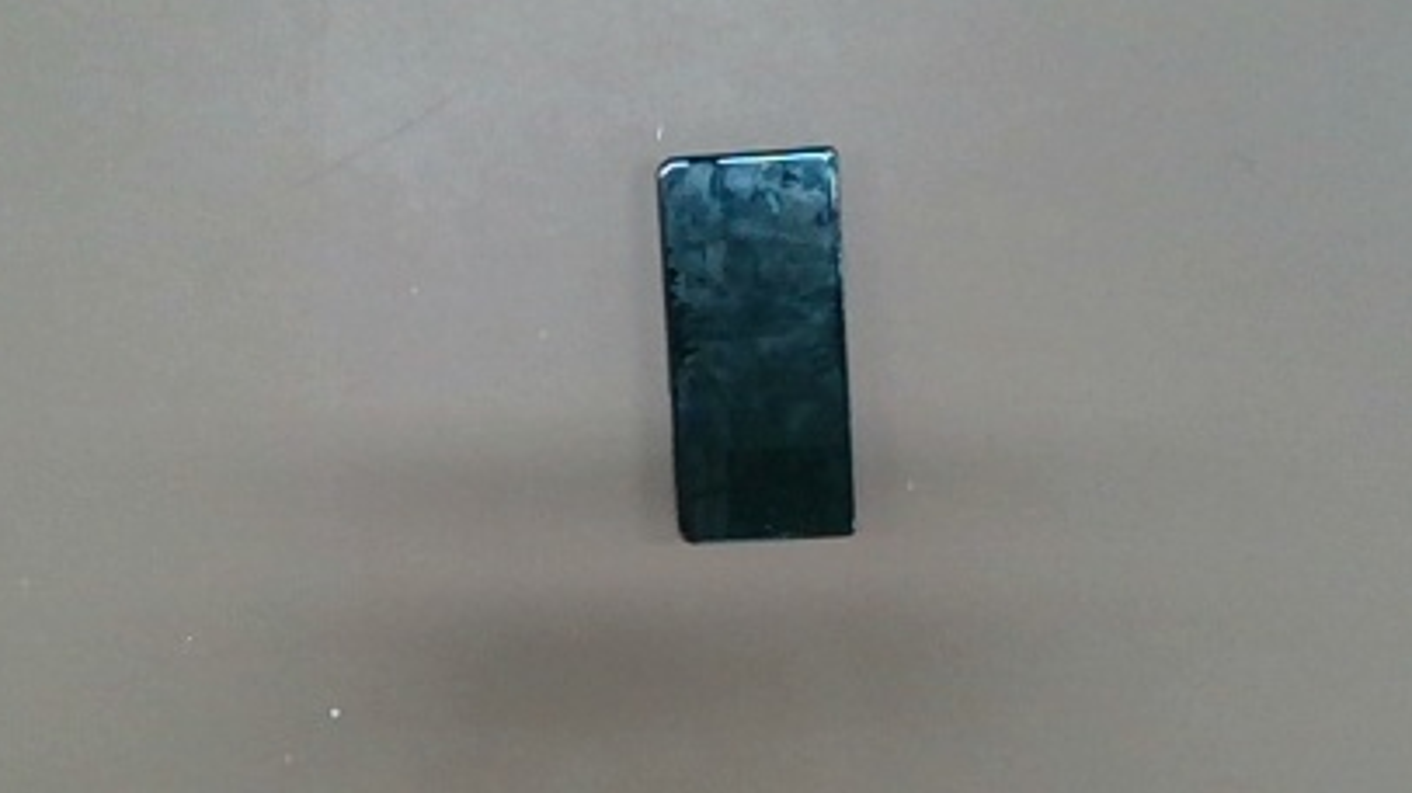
Question: Set the gripper width for the phone at (752,220): how wide is it (cm)? Number only.
Answer: 6.9

Question: I want to know how far the phone at (752,220) is from the camera. Report lengths in cm. Number only.
Answer: 53.2

Question: how long is the phone at (752,220)
Report lengths in cm. Number only.
Answer: 15.3

